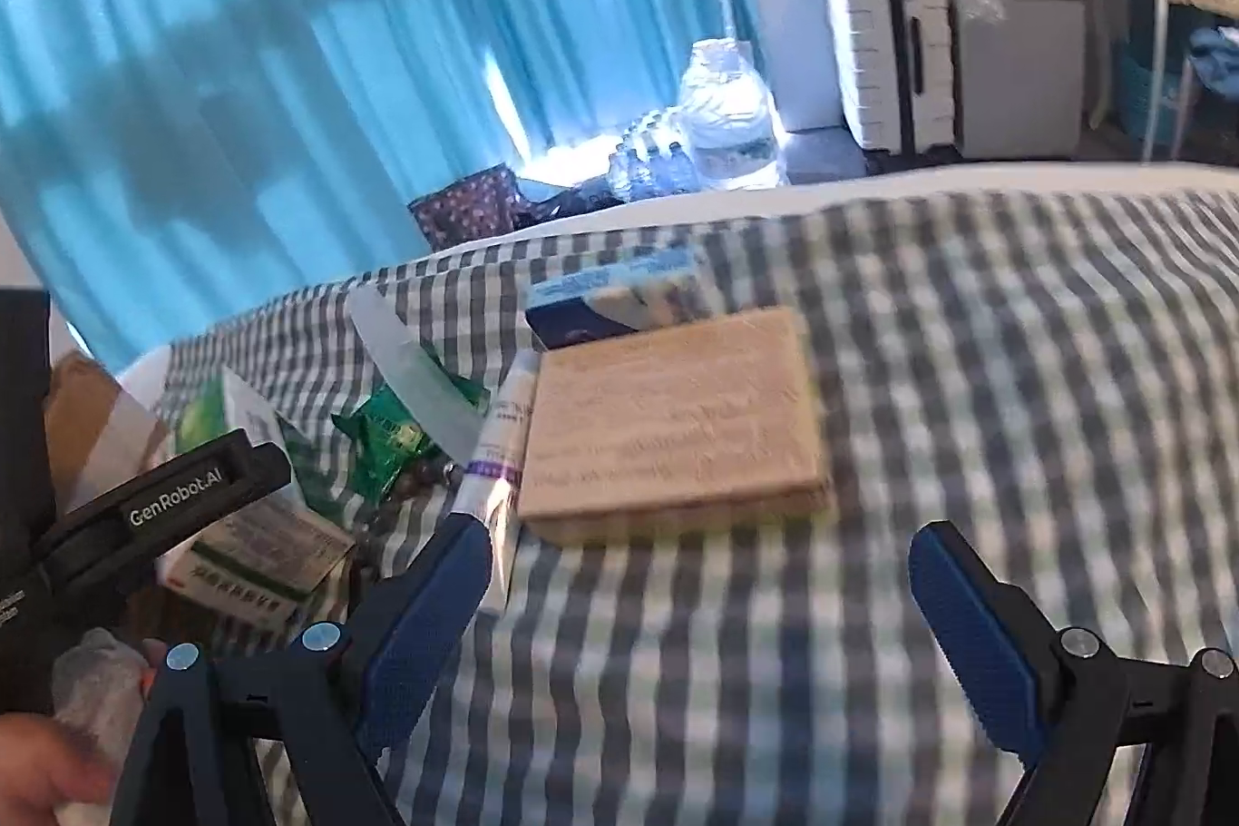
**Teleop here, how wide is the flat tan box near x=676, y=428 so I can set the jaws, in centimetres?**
Approximately 10.2 cm.

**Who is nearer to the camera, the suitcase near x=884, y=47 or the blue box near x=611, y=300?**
Pretty sure it's the blue box.

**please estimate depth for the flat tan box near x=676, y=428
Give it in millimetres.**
The flat tan box near x=676, y=428 sits about 183 mm away.

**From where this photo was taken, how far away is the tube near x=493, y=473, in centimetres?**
Roughly 20.6 cm.

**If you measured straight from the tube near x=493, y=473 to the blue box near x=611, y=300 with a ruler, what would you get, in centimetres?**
Just about 8.2 cm.

